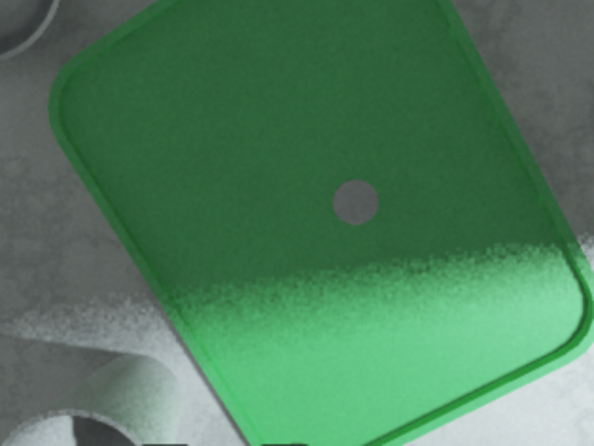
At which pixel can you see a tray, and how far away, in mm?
(262, 159), 312 mm

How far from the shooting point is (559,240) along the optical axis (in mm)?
315

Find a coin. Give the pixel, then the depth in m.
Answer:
[354,201], 0.312 m

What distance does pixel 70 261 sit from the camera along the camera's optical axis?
328mm

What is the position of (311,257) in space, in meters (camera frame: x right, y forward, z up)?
(0.008, 0.321, -0.020)

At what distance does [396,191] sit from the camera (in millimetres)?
313

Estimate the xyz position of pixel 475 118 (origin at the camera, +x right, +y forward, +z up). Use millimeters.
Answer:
(97, 305, 57)

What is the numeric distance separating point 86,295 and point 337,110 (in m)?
0.186

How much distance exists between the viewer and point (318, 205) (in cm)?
31.5

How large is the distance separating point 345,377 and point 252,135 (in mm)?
153

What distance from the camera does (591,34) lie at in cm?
30.0

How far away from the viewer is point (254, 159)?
312 millimetres

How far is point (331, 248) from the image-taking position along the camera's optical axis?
0.319 meters

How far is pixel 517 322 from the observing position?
1.062 feet
